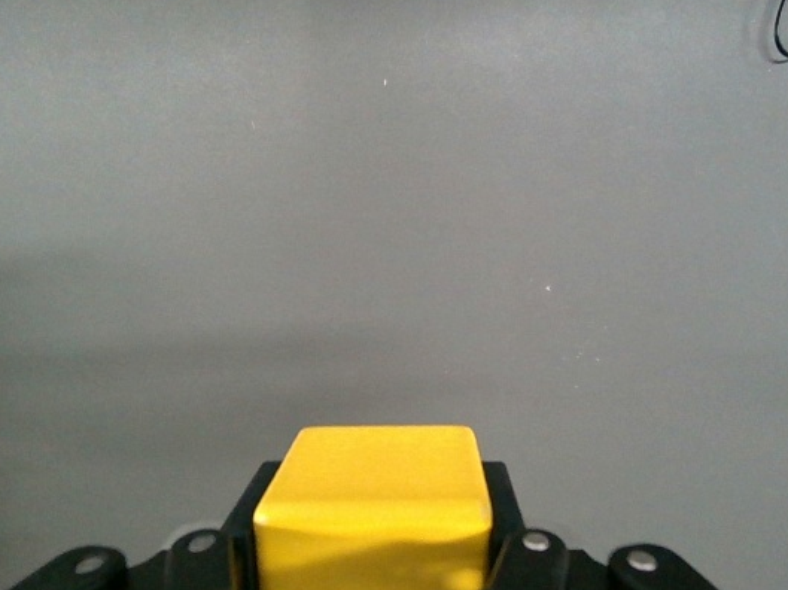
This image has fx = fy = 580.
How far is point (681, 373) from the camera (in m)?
0.550
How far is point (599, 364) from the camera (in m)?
0.550
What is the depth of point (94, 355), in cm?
56.1
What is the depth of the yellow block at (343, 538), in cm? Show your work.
Physical size ≈ 4.8 cm
Edge pixels: (256, 538), (487, 538)
Size in the image = 487 − 256 = 231 px
Depth = focal length × physical size / size in the image = 580 × 4.8 / 231 = 12.1 cm
